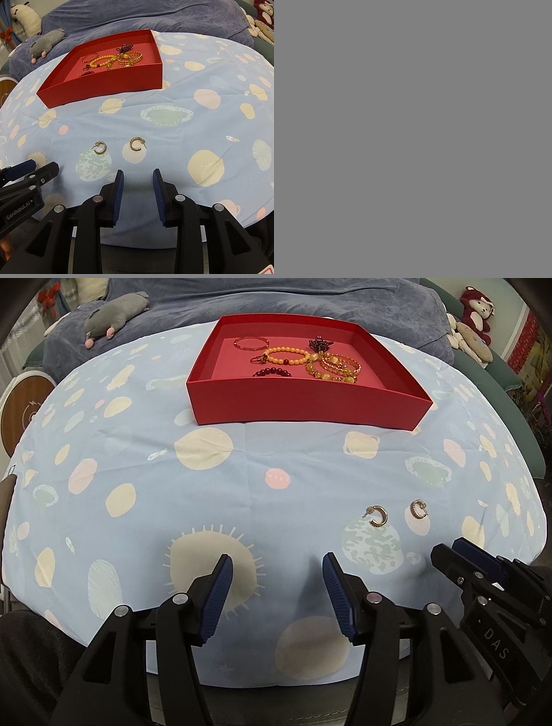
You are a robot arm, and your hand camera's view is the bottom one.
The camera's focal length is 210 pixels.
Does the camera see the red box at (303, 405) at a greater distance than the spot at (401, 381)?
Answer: No
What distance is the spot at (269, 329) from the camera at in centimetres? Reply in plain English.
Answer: Looking through the camera, the spot at (269, 329) is about 28 cm away.
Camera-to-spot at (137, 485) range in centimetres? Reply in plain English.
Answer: The picture puts the spot at (137, 485) at a depth of 16 cm.
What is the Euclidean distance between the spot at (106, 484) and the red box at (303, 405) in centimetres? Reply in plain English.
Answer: The actual distance between the spot at (106, 484) and the red box at (303, 405) is close to 20 cm.
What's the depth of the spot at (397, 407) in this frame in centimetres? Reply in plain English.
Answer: Seen from the camera, the spot at (397, 407) lies at a depth of 17 cm.
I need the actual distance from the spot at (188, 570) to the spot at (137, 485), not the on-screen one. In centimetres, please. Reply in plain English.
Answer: The spot at (137, 485) lies at a distance from the spot at (188, 570) of about 9 cm.
